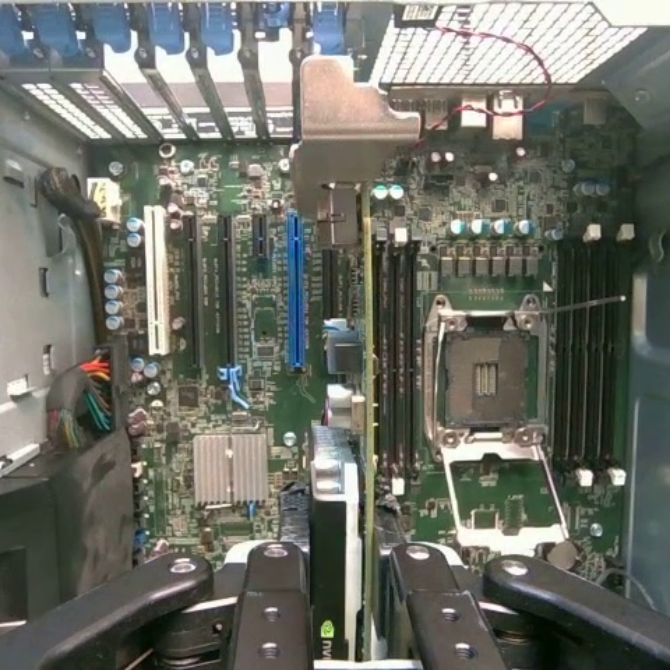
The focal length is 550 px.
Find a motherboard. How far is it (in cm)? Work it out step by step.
Pixel: (496, 327)
Edge pixels: (111, 335), (628, 342)
Span in pixels = √((628 - 111)² + (342 - 335)²) = 517 px
Actual span ≈ 31.6 cm
Depth = focal length · actual span / span in pixels = 550 · 31.6 / 517 = 33.6 cm
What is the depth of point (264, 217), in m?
0.325
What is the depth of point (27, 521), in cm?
21.2
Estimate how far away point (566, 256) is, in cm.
33.1
